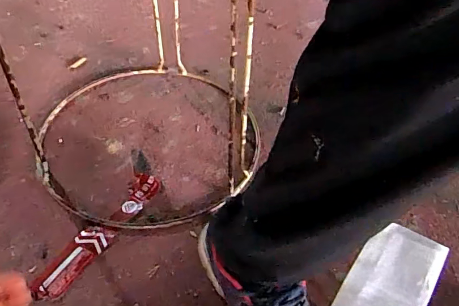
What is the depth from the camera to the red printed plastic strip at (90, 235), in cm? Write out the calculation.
Edges: (145, 156), (35, 300)
Real size parallel to the image plane: about 25.4 cm
Size in the image = sqrt((145 - 35)^2 + (300 - 156)^2) = 181 px
Focal length: about 400 px
Distance = focal length * real size / size in the image = 400 * 25.4 / 181 = 56.1 cm
